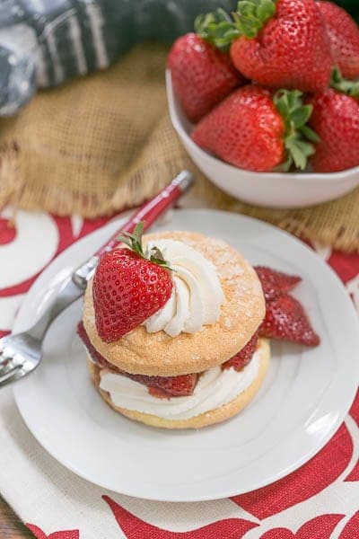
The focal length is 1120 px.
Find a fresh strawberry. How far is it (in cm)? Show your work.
Position in the image: (258, 129)
Opposite edges: (195, 128), (314, 133)
Apparent size = √((314 - 195)² + (133 - 128)²) = 119 px
Actual size ≈ 6.4 cm
Distance from the camera = focal length · actual size / apparent size = 1120 · 6.4 / 119 = 60.2 cm
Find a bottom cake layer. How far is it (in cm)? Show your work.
Position in the image: (199, 418)
Opposite edges: (111, 407), (258, 387)
Apparent size = √((258 - 111)² + (407 - 387)²) = 148 px
Actual size ≈ 7.3 cm
Distance from the camera = focal length · actual size / apparent size = 1120 · 7.3 / 148 = 55.2 cm
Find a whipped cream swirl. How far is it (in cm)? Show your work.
Position in the image: (188, 291)
Opposite edges: (186, 332), (189, 245)
Apparent size = √((189 - 186)² + (332 - 245)²) = 87 px
Actual size ≈ 4.1 cm
Distance from the camera = focal length · actual size / apparent size = 1120 · 4.1 / 87 = 52.8 cm
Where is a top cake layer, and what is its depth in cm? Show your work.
Position in the image: (200, 341)
Opposite edges: (116, 365), (258, 278)
Apparent size = √((258 - 116)² + (365 - 278)²) = 167 px
Actual size ≈ 7.9 cm
Distance from the camera = focal length · actual size / apparent size = 1120 · 7.9 / 167 = 53.0 cm
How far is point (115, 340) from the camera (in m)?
0.524
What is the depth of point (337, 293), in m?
0.594
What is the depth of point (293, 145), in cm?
60.1
